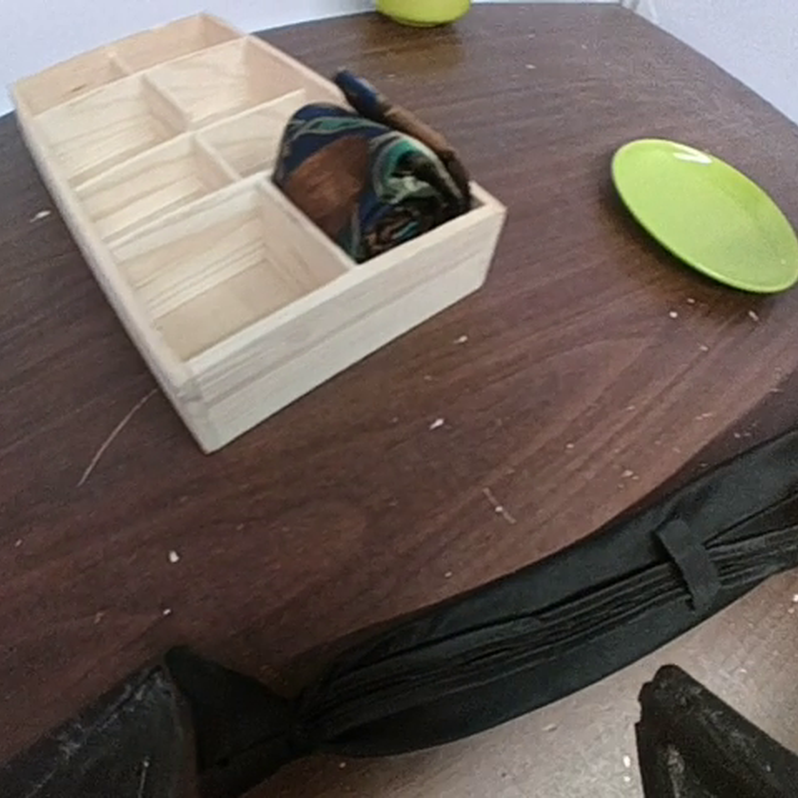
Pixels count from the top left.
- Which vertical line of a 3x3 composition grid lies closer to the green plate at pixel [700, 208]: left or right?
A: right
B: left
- A
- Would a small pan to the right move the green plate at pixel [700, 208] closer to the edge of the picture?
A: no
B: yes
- A
